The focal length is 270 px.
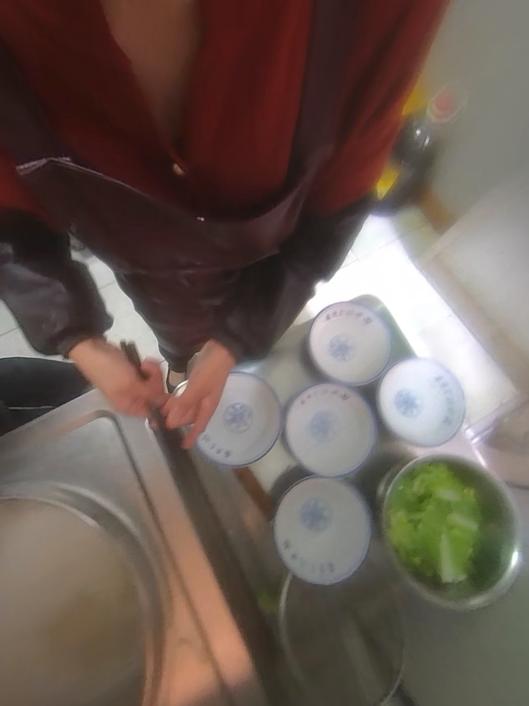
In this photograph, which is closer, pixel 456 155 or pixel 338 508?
pixel 338 508

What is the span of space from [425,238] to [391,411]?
861 millimetres

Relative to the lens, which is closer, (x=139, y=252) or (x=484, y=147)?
(x=139, y=252)

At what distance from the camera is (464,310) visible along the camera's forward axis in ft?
3.368

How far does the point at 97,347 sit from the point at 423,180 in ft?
4.702

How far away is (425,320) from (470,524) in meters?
0.856

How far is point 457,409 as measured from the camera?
1.971ft

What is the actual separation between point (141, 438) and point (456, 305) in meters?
1.164

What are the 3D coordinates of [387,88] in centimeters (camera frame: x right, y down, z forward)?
(8.2, -17.6, 18.1)

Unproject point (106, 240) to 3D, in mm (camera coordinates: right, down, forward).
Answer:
(-156, -111, 269)

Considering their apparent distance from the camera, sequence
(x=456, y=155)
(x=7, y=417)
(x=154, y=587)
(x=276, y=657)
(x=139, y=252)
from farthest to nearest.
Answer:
(x=456, y=155)
(x=7, y=417)
(x=276, y=657)
(x=154, y=587)
(x=139, y=252)

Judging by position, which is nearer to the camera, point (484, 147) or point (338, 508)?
point (338, 508)

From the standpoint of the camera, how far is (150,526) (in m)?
0.482

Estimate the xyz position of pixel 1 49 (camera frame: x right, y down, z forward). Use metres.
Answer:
(-0.129, -0.148, 0.133)

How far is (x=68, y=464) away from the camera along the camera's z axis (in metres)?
0.503

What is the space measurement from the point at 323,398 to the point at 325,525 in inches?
11.47

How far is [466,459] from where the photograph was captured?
57.2 centimetres

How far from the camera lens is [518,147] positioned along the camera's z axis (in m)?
0.844

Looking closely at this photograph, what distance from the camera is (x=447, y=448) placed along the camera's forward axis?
1.965ft

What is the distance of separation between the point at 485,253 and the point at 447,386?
570mm

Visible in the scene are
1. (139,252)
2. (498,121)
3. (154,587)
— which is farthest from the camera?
(498,121)

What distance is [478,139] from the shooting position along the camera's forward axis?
987 mm

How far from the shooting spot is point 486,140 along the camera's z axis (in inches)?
37.85
